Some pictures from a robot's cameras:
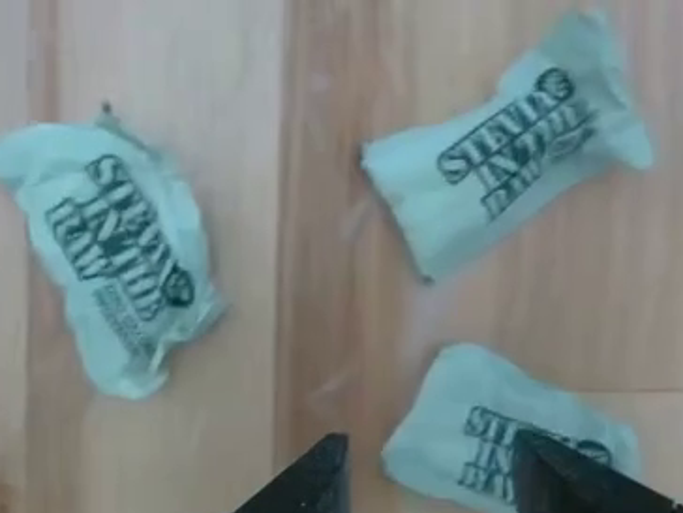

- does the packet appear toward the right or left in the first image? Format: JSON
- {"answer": "right"}
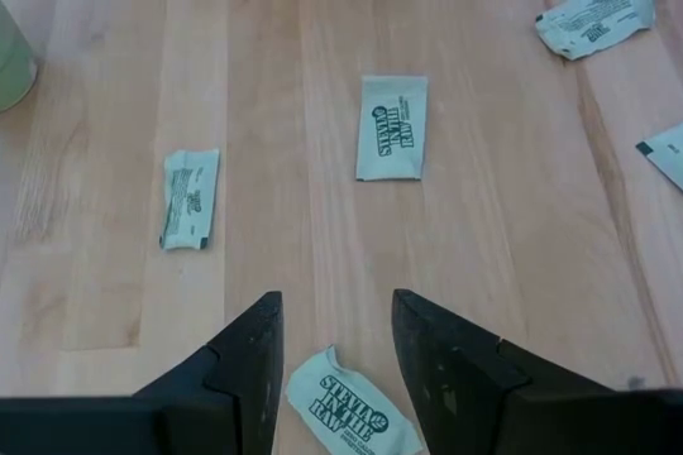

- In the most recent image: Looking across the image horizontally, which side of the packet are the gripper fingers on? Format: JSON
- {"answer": "right"}
